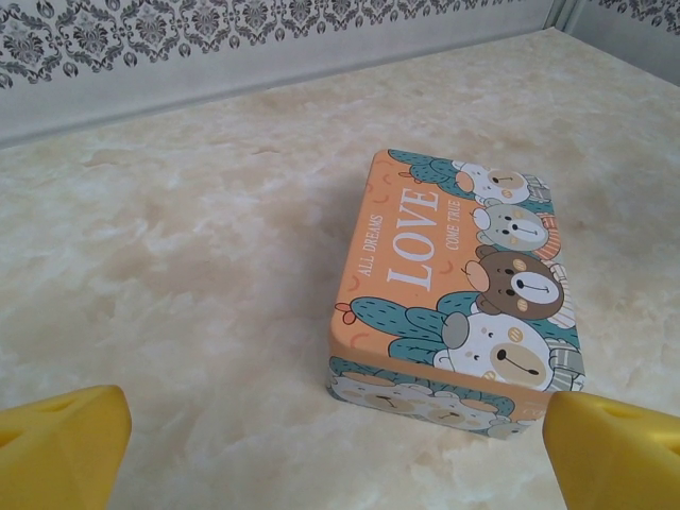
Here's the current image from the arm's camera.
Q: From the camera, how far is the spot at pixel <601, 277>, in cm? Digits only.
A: 34.4
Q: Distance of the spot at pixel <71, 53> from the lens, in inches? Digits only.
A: 16.5
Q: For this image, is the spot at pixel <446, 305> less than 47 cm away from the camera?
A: yep
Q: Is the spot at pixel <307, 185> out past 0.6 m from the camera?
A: nope
